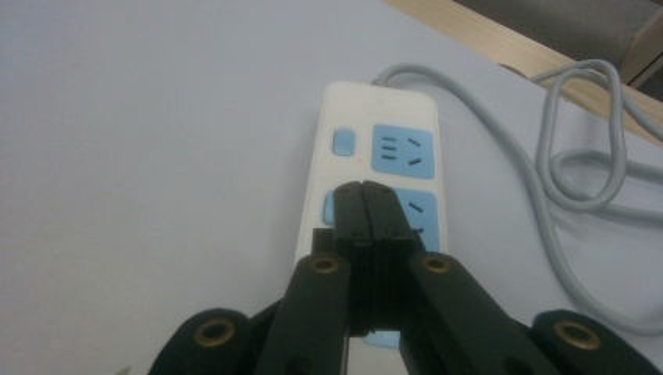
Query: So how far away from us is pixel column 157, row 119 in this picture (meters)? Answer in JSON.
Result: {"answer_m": 0.223}
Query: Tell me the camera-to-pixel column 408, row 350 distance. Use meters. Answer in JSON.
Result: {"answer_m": 0.073}
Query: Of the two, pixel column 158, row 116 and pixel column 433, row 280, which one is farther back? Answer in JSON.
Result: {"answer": "pixel column 158, row 116"}
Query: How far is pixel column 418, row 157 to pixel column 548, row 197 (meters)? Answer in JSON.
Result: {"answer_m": 0.098}
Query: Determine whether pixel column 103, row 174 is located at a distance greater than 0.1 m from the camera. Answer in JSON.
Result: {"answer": true}
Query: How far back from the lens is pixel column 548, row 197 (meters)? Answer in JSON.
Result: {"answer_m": 0.216}
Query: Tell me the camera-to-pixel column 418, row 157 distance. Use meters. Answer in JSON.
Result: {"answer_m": 0.188}
